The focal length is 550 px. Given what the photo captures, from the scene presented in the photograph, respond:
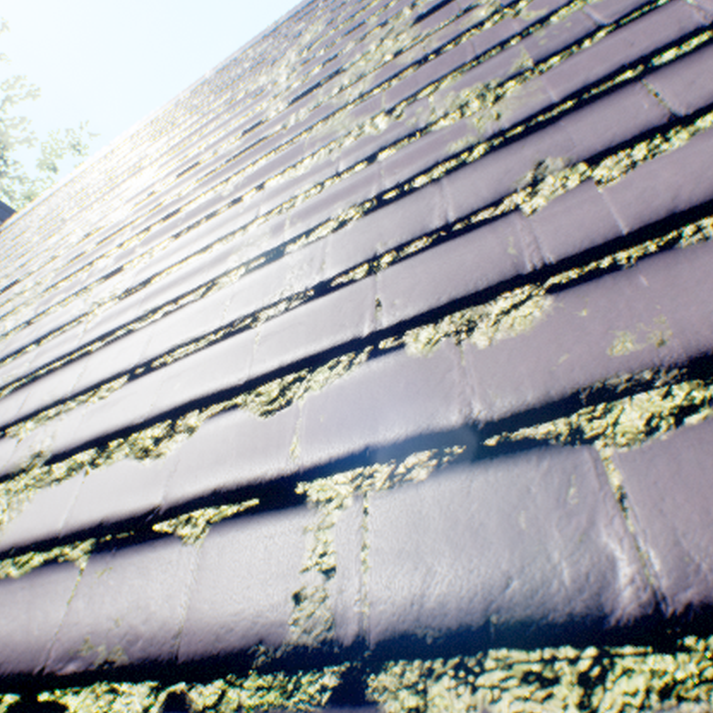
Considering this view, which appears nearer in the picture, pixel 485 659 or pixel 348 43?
pixel 485 659

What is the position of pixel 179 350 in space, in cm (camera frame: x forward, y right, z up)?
(192, -64, 2)

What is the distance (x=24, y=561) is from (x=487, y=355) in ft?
4.76

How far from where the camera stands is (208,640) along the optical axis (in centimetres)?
106

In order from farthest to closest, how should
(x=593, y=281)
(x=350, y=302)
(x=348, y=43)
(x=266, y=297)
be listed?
(x=348, y=43) > (x=266, y=297) > (x=350, y=302) > (x=593, y=281)

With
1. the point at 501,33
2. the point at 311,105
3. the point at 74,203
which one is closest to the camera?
the point at 501,33

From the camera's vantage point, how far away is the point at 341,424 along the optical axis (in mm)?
1244

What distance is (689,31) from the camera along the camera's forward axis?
1505 millimetres

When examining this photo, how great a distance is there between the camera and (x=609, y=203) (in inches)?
49.1

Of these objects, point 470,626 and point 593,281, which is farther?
point 593,281

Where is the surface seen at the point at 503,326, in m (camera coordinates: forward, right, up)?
(1.18, 0.30, 0.07)

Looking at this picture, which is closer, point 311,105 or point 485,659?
point 485,659

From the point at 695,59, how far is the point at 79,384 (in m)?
2.33

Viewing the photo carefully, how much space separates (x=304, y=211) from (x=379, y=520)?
55.5 inches

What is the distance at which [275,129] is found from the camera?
309 cm

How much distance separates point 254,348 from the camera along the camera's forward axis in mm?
1654

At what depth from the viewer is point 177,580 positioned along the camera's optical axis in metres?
1.20

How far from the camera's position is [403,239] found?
5.25 feet

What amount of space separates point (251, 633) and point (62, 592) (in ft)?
2.24

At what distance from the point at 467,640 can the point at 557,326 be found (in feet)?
1.94

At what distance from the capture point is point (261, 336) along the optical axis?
168cm

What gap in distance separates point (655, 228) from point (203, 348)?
1.34 metres

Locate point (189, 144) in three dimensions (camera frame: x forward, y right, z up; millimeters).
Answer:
(4150, -1326, 1673)
